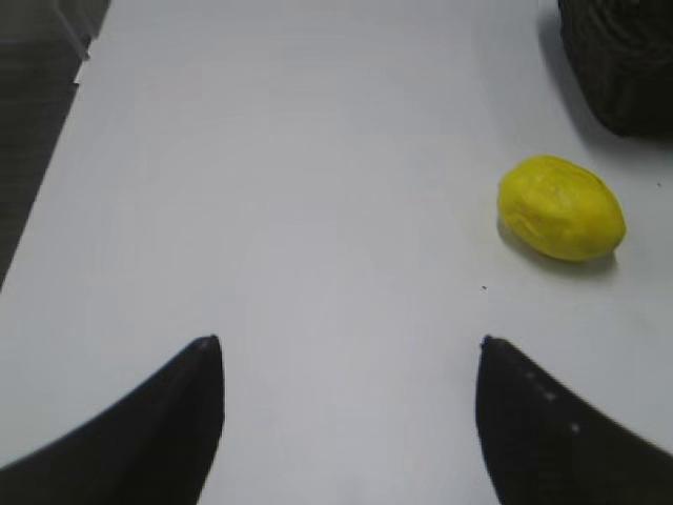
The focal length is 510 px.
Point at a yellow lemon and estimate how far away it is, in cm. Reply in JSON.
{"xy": [554, 204], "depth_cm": 33.3}
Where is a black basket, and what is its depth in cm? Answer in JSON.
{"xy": [617, 41], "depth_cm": 36.0}
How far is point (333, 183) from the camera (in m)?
0.423
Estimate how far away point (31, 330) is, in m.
0.361
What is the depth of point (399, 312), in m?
0.358
